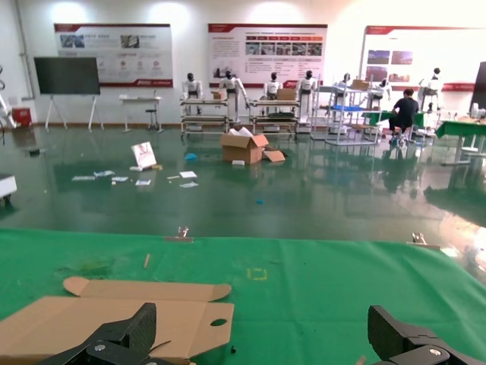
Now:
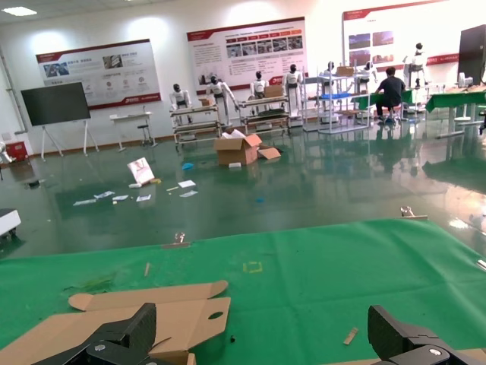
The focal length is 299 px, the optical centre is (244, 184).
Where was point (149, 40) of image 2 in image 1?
[169, 25]
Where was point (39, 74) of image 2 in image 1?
[55, 43]
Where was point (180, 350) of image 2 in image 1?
[181, 357]
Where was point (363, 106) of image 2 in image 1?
[373, 123]
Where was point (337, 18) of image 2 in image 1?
[360, 31]
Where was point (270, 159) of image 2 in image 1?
[274, 161]
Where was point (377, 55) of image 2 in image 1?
[394, 73]
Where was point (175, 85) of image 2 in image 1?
[189, 74]
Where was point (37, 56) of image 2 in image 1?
[55, 25]
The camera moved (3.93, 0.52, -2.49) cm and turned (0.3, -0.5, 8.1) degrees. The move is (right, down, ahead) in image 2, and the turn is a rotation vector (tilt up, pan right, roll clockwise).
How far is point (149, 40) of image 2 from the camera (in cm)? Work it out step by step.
In image 1: (169, 25)
Lens distortion: small
Corrected for the turn = (169, 25) rotated by (-0.3, 0.5, -8.1) degrees = (151, 39)
Shift in x = 151 - 149 = 2 px, too small to triangulate
Estimated depth ≈ 493.9 cm
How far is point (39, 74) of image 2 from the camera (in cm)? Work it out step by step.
In image 1: (55, 43)
Lens distortion: small
Corrected for the turn = (55, 43) rotated by (-0.3, 0.5, -8.1) degrees = (41, 73)
Shift in x = 41 - 39 = 2 px, too small to triangulate
Estimated depth ≈ 488.3 cm
